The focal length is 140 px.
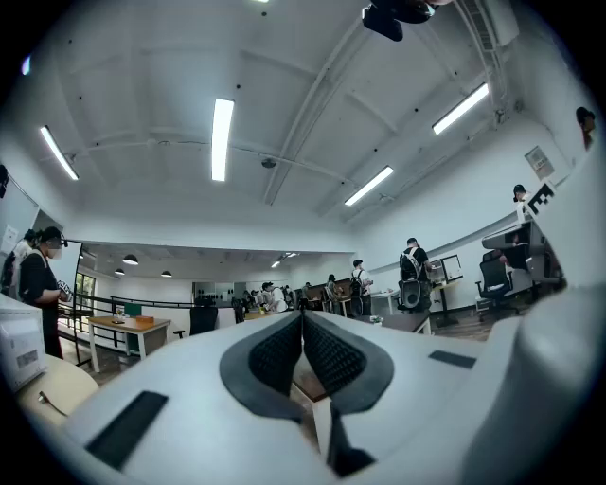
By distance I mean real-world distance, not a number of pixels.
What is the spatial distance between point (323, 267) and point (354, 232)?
2.204 metres

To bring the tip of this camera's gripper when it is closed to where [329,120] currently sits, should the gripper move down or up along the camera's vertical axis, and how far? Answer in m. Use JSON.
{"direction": "up", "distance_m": 1.968}

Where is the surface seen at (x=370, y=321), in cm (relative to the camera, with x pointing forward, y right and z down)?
(117.1, 66.1, 77.7)

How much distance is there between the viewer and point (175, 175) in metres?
2.355

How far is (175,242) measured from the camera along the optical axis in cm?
231.2

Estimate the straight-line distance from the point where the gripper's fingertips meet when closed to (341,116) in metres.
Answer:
2.699

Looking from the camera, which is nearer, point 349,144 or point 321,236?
point 349,144

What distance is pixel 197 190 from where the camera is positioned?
2.813 m

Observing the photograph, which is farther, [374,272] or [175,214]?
[374,272]

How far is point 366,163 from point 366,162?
26 mm

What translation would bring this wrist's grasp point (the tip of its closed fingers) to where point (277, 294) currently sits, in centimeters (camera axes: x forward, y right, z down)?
(324.2, -57.7, 127.7)

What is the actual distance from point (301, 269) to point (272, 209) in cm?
334.5

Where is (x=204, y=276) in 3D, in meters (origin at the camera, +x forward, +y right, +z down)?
(4.746, -3.646, 1.375)

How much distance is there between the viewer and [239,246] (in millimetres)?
2895

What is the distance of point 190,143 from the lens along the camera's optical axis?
1452 millimetres

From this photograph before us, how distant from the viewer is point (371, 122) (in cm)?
186.6

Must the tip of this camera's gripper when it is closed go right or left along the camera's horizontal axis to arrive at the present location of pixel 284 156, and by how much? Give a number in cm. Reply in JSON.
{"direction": "left", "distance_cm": 31.9}

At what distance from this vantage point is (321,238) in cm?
396.2

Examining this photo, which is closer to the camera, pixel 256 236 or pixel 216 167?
pixel 216 167

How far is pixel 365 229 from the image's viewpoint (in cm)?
425.2

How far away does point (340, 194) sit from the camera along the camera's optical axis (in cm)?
356.7

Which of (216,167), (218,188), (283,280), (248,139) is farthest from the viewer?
(283,280)

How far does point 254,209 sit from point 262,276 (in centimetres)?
311.9

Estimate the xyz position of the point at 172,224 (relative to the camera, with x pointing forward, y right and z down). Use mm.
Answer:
(2378, -2673, -333)

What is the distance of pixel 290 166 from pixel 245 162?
0.881 m

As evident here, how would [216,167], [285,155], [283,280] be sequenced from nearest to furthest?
[216,167]
[285,155]
[283,280]

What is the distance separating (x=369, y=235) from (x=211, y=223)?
4257 millimetres
